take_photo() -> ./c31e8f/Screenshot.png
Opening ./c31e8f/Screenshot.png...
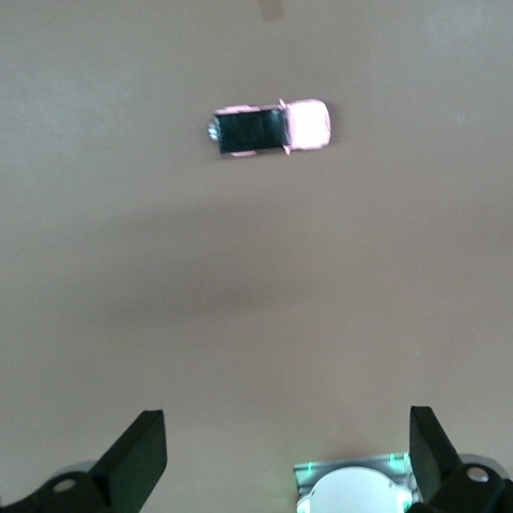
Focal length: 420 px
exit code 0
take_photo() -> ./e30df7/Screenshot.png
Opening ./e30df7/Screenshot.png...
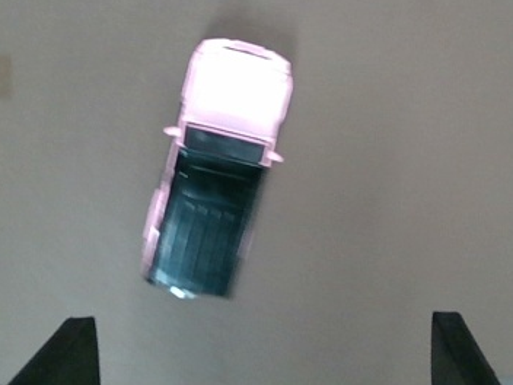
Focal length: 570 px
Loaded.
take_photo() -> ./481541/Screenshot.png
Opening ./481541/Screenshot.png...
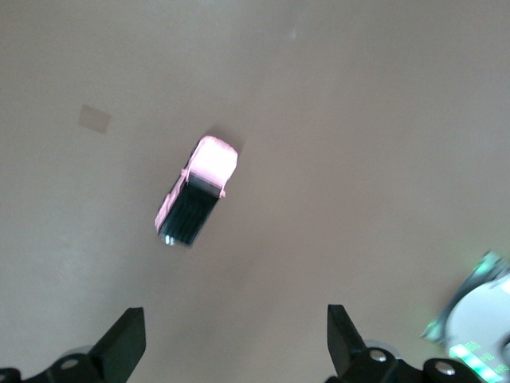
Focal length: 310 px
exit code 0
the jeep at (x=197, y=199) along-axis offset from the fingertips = 18.3 cm
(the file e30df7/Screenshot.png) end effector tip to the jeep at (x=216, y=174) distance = 11.4 cm
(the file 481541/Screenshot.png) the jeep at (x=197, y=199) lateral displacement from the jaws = Left by 5.7 cm
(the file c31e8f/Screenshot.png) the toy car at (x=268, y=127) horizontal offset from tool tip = Left by 4.3 cm
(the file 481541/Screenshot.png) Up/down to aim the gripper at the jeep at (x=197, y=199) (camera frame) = Up
